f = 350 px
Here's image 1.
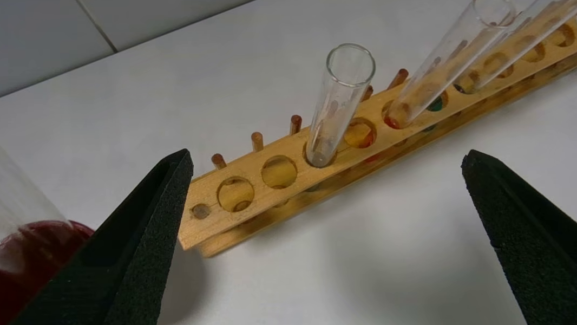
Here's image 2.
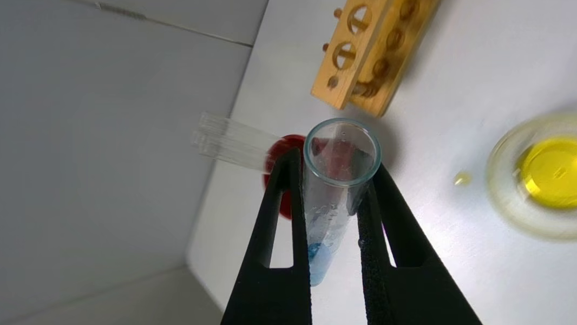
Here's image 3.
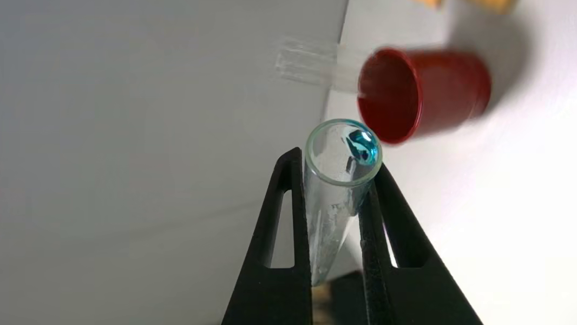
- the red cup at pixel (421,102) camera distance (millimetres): 261
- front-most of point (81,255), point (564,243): point (564,243)
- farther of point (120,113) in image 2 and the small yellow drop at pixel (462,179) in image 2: point (120,113) in image 2
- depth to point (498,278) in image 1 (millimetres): 284
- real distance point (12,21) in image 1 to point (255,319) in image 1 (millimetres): 297
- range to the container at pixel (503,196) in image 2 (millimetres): 287
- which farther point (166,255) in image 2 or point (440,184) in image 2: point (166,255) in image 2
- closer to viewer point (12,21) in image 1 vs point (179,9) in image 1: point (12,21) in image 1
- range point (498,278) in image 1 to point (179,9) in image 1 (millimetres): 374
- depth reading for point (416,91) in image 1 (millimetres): 197
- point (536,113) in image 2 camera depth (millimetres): 274
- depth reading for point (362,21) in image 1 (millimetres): 363
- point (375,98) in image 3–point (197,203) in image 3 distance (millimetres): 373
